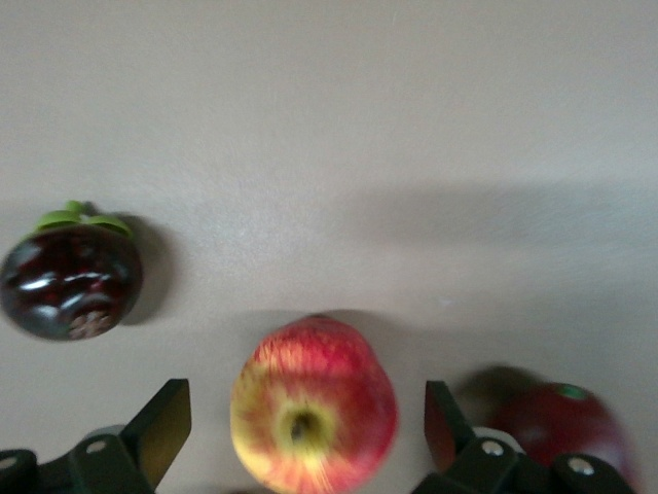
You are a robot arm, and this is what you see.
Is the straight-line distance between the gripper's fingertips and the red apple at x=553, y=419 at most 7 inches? yes
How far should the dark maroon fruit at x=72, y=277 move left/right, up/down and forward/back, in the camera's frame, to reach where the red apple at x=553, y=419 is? right: 8.2 inches / down: 2.3 inches / back: 0.4 inches
